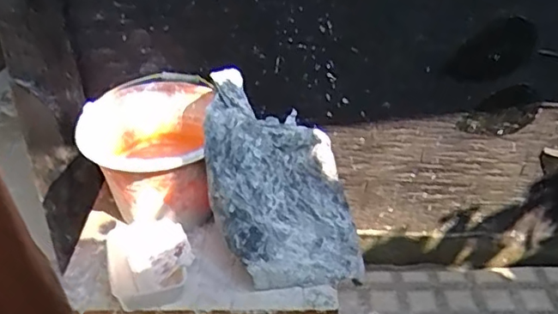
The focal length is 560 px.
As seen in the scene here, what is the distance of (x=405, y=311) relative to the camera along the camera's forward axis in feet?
4.587

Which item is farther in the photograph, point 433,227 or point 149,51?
point 433,227

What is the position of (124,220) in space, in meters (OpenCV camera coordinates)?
(-0.276, 0.112, 1.004)

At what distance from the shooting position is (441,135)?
4.157 ft

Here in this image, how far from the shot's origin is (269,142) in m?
0.963

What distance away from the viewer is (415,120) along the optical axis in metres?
1.244

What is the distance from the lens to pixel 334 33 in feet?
3.705

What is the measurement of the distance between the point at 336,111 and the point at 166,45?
38.4 cm

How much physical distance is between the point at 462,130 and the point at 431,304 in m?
0.454

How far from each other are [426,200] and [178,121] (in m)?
0.655

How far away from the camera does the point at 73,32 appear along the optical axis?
1.139 metres

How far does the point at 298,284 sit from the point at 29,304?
0.638m

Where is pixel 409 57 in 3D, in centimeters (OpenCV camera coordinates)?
(27.1, -20.5, 116.6)

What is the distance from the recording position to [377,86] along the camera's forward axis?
120.9 centimetres

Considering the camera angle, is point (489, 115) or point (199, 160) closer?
point (199, 160)

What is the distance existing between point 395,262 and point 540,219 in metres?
0.376

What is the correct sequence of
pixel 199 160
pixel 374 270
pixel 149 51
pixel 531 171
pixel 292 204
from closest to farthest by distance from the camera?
pixel 199 160
pixel 292 204
pixel 149 51
pixel 531 171
pixel 374 270

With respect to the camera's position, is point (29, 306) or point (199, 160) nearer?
point (29, 306)

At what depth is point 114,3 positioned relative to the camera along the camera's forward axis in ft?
3.587

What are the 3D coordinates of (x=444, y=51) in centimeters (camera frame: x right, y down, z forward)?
(33.3, -21.3, 113.5)

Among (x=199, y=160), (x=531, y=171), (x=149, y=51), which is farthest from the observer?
(x=531, y=171)

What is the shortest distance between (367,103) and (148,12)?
493mm

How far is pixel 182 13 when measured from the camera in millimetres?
1090
